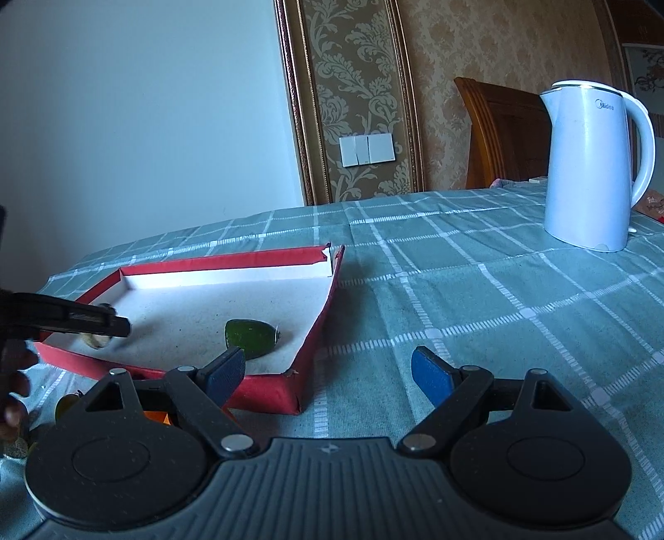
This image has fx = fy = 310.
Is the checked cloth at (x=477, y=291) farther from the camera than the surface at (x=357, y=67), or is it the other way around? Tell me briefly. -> That's the surface at (x=357, y=67).
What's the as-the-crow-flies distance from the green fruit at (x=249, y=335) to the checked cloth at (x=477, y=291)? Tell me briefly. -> They're about 21.1 cm apart.
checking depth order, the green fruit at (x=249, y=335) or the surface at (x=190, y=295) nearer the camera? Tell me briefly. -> The green fruit at (x=249, y=335), it seems.
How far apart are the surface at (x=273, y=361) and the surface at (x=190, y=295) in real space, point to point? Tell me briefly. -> Around 17.1 cm.
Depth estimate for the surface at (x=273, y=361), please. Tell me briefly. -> Roughly 22.6 cm.
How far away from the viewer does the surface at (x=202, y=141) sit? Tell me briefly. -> About 79.9 cm.
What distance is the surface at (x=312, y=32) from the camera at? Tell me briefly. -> Roughly 69.9 cm from the viewpoint.
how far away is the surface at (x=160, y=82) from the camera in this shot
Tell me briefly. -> Roughly 68.7 cm.
